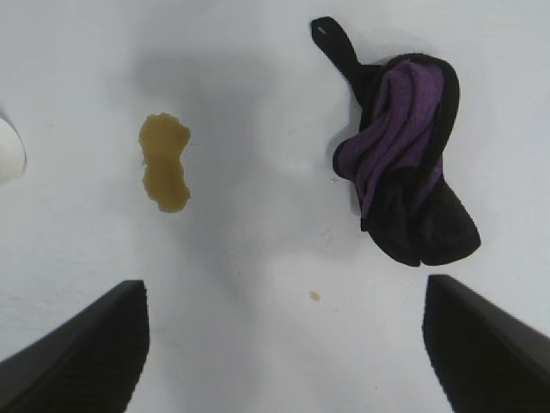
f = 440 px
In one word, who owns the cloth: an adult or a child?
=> Can't tell
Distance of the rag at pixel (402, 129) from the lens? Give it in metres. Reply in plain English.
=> About 0.219 metres.
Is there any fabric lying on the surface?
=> Yes, there is.
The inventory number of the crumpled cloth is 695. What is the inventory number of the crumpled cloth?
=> 695
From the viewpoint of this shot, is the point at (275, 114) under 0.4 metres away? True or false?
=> True.
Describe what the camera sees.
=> A pale surface is seen from above, with a crumpled black and purple cloth at the upper right and a flat brown patch at the upper left. Part of a white rounded object shows at the left edge. Two dark, blurry gripper fingers reach in from the lower corners.
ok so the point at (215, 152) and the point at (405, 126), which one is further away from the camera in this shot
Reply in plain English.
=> The point at (215, 152) is further.
